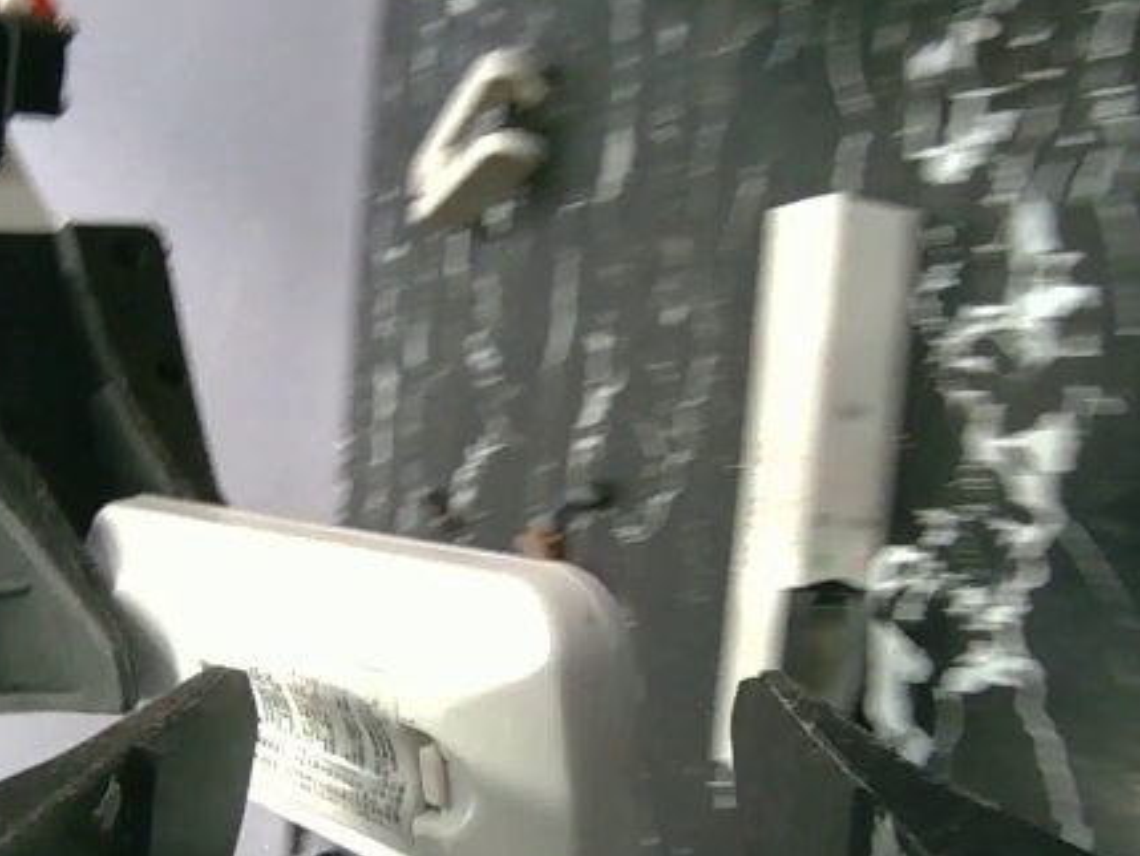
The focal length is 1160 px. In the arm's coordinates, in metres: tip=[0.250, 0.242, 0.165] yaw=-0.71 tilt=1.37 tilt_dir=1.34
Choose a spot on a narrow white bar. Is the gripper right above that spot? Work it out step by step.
Narrow white bar: at (838, 261)
Spot straight below the gripper: (486, 695)
Error right in the image ≈ -0.076 m (as if seen from straight overhead; perspective puts the point's pixel right of the landing spot)
Error up in the image ≈ 0.116 m
Image right, in the arm's axes = (cos(yaw), sin(yaw)) = (cos(-0.71), sin(-0.71)) = (0.758, -0.652)
Image up, in the arm's axes = (-sin(yaw), cos(yaw)) = (0.652, 0.758)
Move = error right × image right + error up × image up = -0.076 × (0.758, -0.652) + 0.116 × (0.652, 0.758) = (0.018, 0.137) m
Target = tip + move = (0.250, 0.242) + (0.018, 0.137) = (0.268, 0.379) m
Distance to move = √(0.018² + 0.137²) = 0.138 m
Lined up (within 0.02 m)? 0.138 ≥ 0.02, so no
